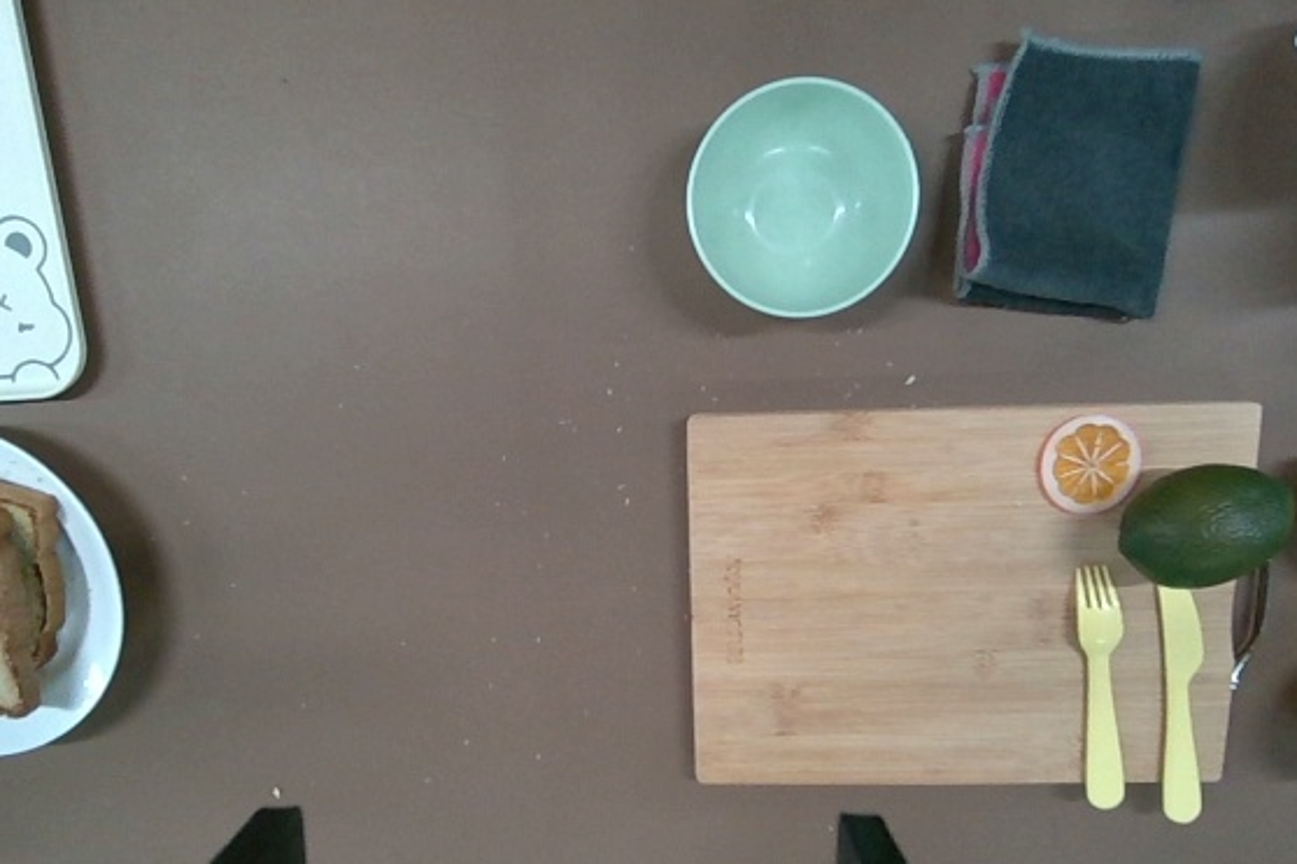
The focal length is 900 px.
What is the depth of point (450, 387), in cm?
55.8
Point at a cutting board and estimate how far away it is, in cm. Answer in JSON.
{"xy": [883, 560], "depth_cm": 54.3}
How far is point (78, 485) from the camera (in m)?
0.592
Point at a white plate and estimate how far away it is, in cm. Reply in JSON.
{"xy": [78, 676], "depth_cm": 58.6}
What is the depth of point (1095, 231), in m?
0.488
